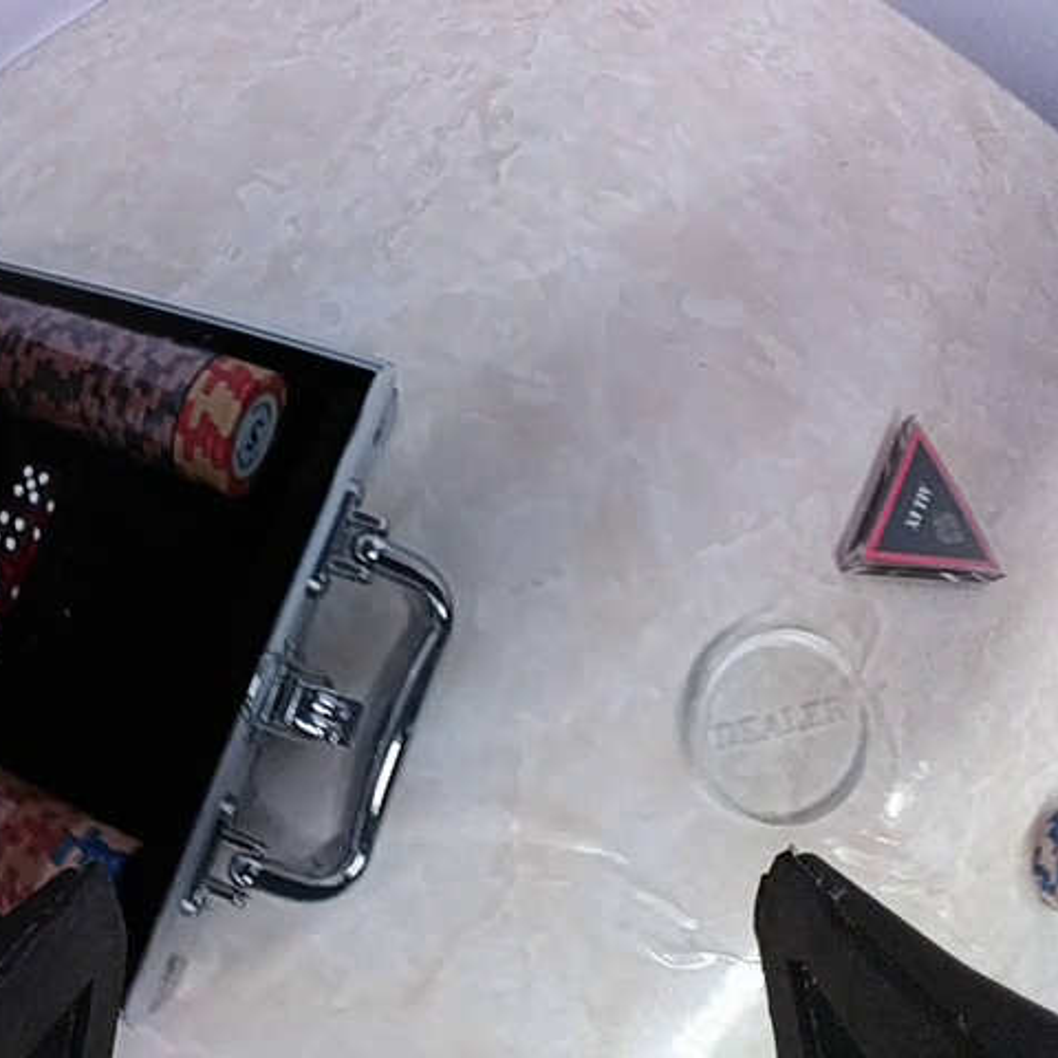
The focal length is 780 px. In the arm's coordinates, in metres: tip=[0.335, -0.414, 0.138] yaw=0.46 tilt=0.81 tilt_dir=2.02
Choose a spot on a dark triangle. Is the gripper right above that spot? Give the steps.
Dark triangle: pixel (926, 523)
Where the gripper would land: (432, 855)
Offset right in the picture ≈ 0.174 m
Offset up in the picture ≈ 0.094 m
Picture right, in the arm's axes = (cos(yaw), sin(yaw)) = (cos(0.46), sin(0.46)) = (0.896, 0.444)
Picture up, in the arm's axes = (-sin(yaw), cos(yaw)) = (-0.444, 0.896)
Move = offset right × picture right + offset up × picture up = 0.174 × (0.896, 0.444) + 0.094 × (-0.444, 0.896) = (0.114, 0.161) m
Target = tip + move = (0.335, -0.414) + (0.114, 0.161) = (0.449, -0.253) m
Length of the move = √(0.114² + 0.161²) = 0.197 m
Lined up (within 0.02 m)? 0.197 ≥ 0.02, so no
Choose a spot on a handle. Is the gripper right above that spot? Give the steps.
Handle: pixel (325, 876)
Where the gripper would land: (432, 855)
Offset right in the picture ≈ -0.030 m
Offset up in the picture ≈ -0.005 m
Picture right, in the arm's axes = (cos(yaw), sin(yaw)) = (cos(0.46), sin(0.46)) = (0.896, 0.444)
Picture up, in the arm's axes = (-sin(yaw), cos(yaw)) = (-0.444, 0.896)
Move = offset right × picture right + offset up × picture up = -0.030 × (0.896, 0.444) + (-0.005) × (-0.444, 0.896) = (-0.025, -0.018) m
Target = tip + move = (0.335, -0.414) + (-0.025, -0.018) = (0.310, -0.432) m
Length of the move = √((-0.025)² + (-0.018)²) = 0.031 m
Lined up (within 0.02 m)? 0.031 ≥ 0.02, so no
